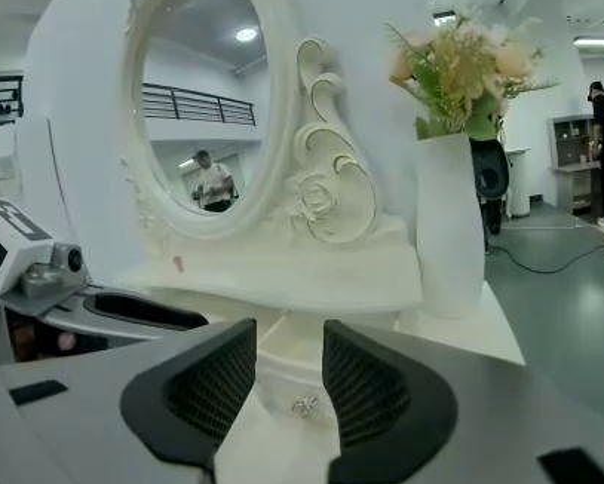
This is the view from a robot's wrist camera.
1. Next: the knob @ (304,409) or the spot at (367,214), which is closer to the camera?
knob @ (304,409)
2. Next: the spot at (266,285) or the spot at (299,386), which is closer to the camera?
spot at (299,386)
3. Next: the spot at (109,119) or the spot at (242,297), which is closer to the camera?
spot at (242,297)
4. Next: the spot at (181,299) or the spot at (227,49), which is closer to the camera?
spot at (227,49)
5. Estimate the distance that separates the knob @ (304,409) and the spot at (367,214). [mm]
251
